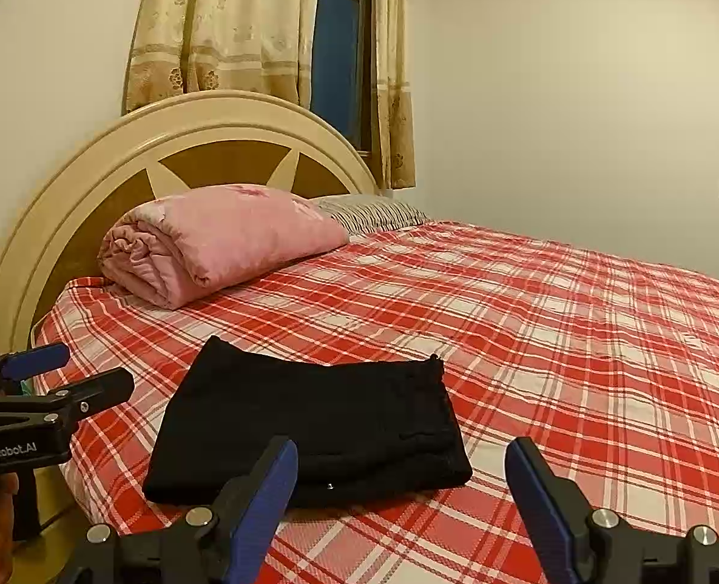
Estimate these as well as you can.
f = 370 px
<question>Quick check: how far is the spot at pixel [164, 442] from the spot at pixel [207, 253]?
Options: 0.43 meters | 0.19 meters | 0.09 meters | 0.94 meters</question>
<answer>0.43 meters</answer>
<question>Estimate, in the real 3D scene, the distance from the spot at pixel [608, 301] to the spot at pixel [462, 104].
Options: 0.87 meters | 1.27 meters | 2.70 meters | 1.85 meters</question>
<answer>1.85 meters</answer>
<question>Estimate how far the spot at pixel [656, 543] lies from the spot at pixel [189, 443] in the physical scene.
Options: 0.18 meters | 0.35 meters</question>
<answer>0.35 meters</answer>
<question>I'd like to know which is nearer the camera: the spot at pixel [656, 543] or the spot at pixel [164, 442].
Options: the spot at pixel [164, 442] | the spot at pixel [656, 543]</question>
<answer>the spot at pixel [656, 543]</answer>
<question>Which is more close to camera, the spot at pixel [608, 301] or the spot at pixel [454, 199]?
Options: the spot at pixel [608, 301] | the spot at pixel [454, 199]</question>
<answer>the spot at pixel [608, 301]</answer>
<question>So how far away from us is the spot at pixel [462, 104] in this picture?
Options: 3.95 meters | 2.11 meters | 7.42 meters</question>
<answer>2.11 meters</answer>
